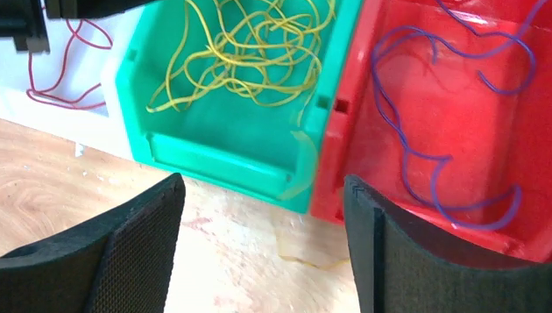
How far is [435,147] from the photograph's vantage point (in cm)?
24.8

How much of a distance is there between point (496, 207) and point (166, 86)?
0.220 meters

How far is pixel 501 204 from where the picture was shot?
0.222 m

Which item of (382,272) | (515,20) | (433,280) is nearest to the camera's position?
(433,280)

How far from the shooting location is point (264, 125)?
0.890ft

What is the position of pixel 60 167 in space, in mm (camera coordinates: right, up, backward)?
(-169, -9, -296)

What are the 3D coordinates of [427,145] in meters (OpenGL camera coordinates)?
(0.101, 0.007, -0.249)

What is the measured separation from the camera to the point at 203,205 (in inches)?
10.69

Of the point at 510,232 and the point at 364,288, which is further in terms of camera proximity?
the point at 510,232

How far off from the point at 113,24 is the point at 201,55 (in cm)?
9.9

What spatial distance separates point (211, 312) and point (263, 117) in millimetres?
138

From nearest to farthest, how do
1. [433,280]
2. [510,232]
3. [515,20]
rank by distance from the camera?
[433,280], [510,232], [515,20]

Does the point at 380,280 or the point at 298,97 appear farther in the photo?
the point at 298,97

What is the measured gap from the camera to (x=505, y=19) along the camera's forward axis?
9.91 inches

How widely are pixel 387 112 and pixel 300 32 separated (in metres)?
0.087

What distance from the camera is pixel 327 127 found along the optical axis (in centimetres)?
18.5

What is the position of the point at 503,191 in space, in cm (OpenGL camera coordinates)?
(13.6, -2.1, -22.4)

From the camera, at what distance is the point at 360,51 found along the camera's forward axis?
0.189m

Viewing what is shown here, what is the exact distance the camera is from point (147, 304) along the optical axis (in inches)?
4.21

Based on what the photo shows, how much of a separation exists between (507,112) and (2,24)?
27.1 centimetres

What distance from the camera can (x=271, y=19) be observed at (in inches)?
10.99

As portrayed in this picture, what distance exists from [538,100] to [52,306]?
24.6 centimetres

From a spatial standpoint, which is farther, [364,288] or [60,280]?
[364,288]
